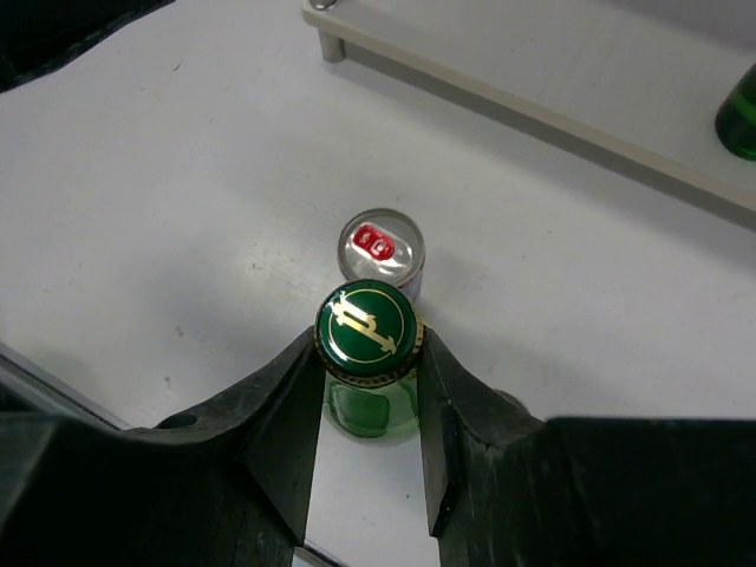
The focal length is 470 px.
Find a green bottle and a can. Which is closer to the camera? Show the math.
Green bottle: at (736, 117), depth ≈ 33.9 cm
Can: at (382, 247), depth ≈ 27.0 cm
Comparison: 27.0 < 33.9
Closer to the camera: can
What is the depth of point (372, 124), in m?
0.448
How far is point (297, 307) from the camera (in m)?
0.397
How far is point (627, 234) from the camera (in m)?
0.406
